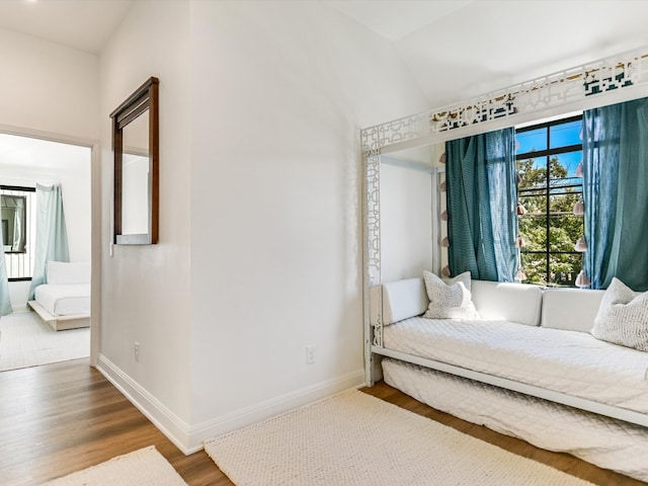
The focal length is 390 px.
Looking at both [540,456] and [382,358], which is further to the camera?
[382,358]

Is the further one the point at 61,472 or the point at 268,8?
the point at 268,8

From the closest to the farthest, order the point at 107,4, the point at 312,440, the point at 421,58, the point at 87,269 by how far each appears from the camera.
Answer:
the point at 312,440, the point at 107,4, the point at 421,58, the point at 87,269

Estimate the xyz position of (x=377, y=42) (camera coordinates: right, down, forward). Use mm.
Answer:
(457, -1729, 3332)

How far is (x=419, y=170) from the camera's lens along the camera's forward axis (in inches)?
149

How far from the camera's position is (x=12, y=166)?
6.58 metres

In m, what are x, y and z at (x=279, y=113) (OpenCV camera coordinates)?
(-0.29, -0.86, 2.58)

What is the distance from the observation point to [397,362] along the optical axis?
3.03 metres

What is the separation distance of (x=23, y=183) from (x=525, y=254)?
25.7 feet

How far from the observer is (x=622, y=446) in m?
1.91

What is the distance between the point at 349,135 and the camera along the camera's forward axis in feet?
10.0

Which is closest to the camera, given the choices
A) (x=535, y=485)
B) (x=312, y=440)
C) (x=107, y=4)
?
(x=535, y=485)

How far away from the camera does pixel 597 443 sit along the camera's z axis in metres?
1.98

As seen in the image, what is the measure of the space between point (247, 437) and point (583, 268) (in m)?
2.76

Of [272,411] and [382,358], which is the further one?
[382,358]

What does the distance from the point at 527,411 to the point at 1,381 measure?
158 inches

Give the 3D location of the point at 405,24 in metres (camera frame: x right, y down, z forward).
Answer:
(0.68, -1.81, 3.22)

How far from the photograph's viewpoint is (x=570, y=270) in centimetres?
329

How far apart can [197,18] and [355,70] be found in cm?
134

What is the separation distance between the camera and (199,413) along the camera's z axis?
7.15 ft

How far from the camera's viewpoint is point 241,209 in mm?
2371

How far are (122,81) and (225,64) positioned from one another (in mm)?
1293

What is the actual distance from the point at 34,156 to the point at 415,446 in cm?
663
